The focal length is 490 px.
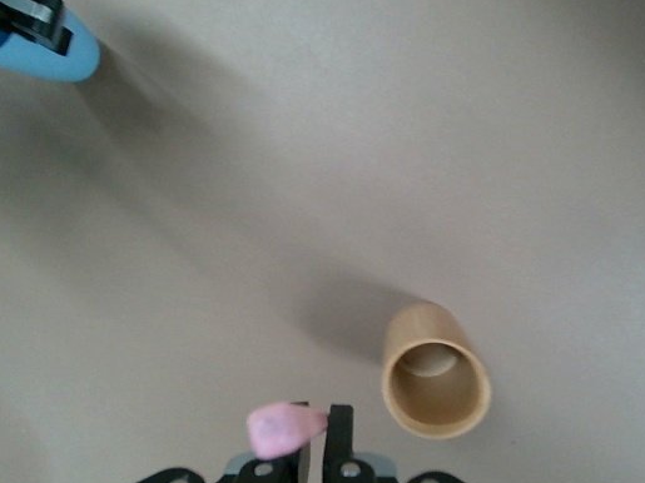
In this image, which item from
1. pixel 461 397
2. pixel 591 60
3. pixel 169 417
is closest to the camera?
pixel 461 397

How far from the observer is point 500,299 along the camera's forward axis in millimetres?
472

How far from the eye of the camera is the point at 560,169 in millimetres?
452

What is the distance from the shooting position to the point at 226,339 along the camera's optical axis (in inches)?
20.16

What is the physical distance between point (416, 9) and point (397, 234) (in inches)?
8.38

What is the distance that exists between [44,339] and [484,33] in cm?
55.1

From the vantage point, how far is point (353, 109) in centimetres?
47.2

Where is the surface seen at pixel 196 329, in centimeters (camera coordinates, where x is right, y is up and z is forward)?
(-13.2, -9.3, 51.5)

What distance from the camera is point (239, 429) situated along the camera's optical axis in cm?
52.1

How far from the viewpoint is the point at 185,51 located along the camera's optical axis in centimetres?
48.7

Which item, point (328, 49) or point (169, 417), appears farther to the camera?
point (169, 417)

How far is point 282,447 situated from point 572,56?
45.8 cm

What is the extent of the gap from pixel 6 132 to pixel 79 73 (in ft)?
0.374

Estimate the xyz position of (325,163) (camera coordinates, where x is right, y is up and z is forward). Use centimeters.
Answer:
(0.3, 7.7, 48.0)

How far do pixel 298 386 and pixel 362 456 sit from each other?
392mm

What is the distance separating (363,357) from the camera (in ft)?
1.626

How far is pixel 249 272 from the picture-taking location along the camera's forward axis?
0.501 meters

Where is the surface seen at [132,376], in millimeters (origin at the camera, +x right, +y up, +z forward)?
(-205, -146, 530)

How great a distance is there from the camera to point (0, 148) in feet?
1.709

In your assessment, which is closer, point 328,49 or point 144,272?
point 328,49

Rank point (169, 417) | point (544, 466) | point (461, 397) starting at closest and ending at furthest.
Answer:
point (461, 397)
point (544, 466)
point (169, 417)

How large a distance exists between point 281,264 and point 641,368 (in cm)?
37.9
